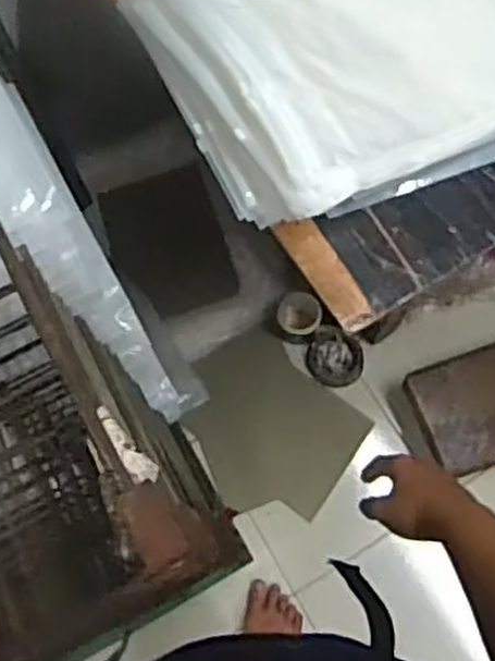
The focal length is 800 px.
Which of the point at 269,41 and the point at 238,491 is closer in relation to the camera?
the point at 269,41

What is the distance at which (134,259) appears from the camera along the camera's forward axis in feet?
4.832

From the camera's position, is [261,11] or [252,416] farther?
[252,416]

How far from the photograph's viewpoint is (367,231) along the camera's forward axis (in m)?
0.736

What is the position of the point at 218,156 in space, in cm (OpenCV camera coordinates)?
(-2.7, -16.2, 72.6)

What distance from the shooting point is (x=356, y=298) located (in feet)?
2.362

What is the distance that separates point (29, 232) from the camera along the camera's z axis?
524mm

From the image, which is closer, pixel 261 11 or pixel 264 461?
pixel 261 11

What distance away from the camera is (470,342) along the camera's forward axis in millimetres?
1410

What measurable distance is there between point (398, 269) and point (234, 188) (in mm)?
164

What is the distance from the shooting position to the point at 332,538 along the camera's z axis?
1370 millimetres

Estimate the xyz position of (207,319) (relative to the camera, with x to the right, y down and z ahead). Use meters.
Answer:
(-0.076, -0.024, 1.471)

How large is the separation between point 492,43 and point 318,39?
18.1 cm

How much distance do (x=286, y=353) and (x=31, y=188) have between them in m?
0.941

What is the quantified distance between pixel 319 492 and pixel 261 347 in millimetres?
260

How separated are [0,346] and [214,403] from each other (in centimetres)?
81.2

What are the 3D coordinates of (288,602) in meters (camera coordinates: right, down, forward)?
(0.061, 0.422, 1.344)

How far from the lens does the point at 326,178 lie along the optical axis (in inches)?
26.50

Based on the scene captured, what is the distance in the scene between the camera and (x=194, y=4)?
71.2 cm

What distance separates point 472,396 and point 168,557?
3.218 ft

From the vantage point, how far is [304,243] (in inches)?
28.83
